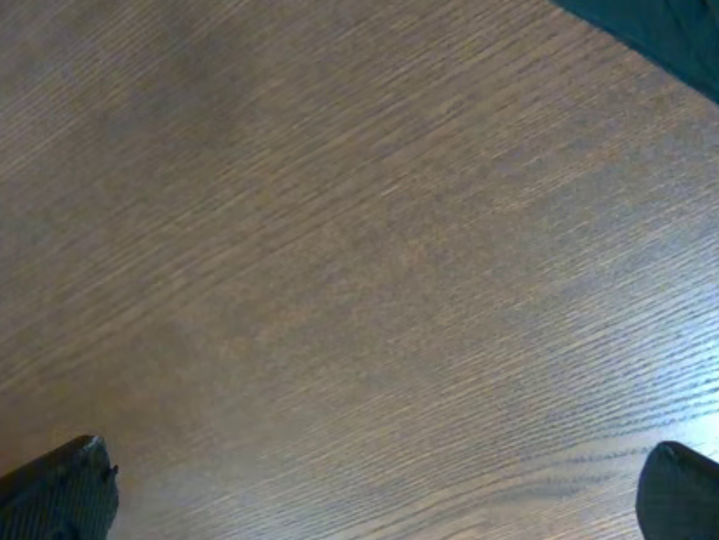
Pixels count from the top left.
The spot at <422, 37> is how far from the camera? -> 24.9 cm or so.
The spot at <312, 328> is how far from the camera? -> 28.3 cm or so.
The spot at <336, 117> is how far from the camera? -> 26.3 cm or so.
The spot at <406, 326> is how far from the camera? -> 27.3 cm or so.
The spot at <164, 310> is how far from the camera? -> 29.7 cm or so.
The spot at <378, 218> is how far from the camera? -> 26.7 cm or so.
